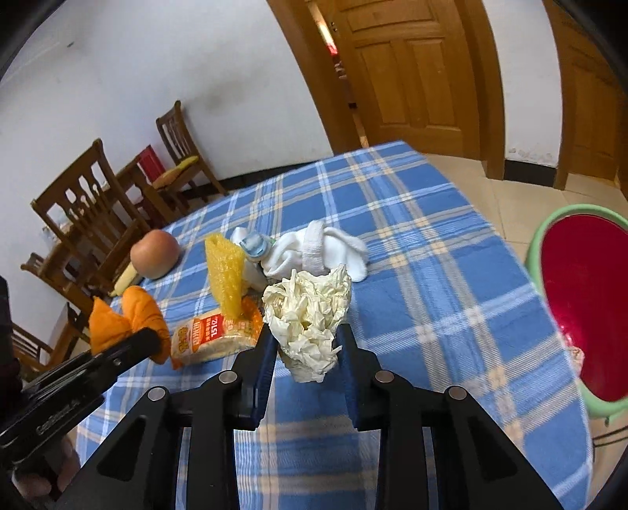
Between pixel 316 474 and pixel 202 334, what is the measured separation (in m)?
0.14

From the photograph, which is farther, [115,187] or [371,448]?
[115,187]

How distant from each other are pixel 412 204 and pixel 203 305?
24.1 centimetres

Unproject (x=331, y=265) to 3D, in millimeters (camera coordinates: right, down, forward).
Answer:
(18, -2, 187)

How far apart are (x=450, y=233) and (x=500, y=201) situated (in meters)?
1.07

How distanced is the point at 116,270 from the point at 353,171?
105.7 cm

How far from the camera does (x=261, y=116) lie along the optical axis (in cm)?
125.8

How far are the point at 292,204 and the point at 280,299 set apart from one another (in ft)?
0.68

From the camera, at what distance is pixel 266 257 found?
6.93 inches

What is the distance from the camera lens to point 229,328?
0.18 meters

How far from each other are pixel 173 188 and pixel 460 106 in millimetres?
1846

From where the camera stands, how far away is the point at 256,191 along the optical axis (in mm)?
371

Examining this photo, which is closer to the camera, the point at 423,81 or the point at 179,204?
the point at 423,81

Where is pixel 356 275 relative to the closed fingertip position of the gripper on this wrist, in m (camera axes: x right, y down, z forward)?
(0.036, -0.031, 0.055)

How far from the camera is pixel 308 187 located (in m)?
0.32

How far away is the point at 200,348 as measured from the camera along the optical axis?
17.6cm

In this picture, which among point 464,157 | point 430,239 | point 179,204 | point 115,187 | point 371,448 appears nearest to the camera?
point 371,448

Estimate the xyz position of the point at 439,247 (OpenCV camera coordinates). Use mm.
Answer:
(108, -18, 180)

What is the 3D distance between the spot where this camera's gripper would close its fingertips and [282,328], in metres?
0.03

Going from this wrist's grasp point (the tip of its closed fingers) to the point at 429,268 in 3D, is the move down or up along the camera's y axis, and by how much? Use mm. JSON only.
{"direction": "up", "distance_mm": 36}

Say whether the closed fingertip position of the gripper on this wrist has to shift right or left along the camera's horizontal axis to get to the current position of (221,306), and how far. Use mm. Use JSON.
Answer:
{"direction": "left", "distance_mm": 70}

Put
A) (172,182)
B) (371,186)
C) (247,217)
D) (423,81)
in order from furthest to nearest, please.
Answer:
(172,182) → (423,81) → (247,217) → (371,186)

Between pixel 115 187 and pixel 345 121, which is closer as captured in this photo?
pixel 115 187

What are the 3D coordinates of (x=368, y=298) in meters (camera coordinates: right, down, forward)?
(0.045, 0.022, 0.175)

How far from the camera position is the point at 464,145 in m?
1.07

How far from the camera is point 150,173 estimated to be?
1.76 meters

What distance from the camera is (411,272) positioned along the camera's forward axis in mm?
175
